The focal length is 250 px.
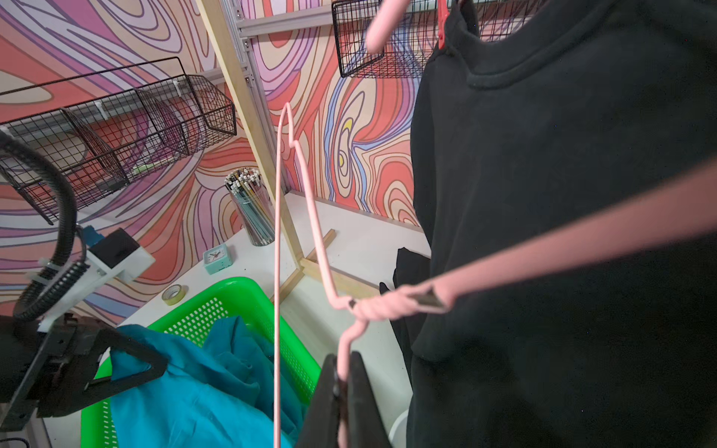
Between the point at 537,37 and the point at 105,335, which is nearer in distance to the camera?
the point at 537,37

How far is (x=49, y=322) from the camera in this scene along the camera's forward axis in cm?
20.7

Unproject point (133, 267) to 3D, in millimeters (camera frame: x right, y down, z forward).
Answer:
(-217, 42, 256)

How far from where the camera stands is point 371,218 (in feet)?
2.403

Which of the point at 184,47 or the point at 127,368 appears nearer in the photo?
the point at 127,368

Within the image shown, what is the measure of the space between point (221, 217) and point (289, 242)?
0.368m

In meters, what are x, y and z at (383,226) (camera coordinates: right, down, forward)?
(0.102, 0.008, 0.699)

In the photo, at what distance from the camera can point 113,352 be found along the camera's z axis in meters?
0.251

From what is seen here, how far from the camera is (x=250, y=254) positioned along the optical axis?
68.0cm

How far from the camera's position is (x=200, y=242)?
2.438 feet

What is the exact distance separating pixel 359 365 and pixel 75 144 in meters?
0.673

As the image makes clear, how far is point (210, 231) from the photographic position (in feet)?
2.491

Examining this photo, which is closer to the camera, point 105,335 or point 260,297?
point 105,335

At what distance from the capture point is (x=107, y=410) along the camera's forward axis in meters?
0.350

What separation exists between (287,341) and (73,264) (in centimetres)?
25.8

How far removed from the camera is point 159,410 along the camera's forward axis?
27.4 centimetres

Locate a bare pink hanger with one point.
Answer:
[387, 308]

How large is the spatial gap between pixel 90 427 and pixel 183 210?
18.62 inches
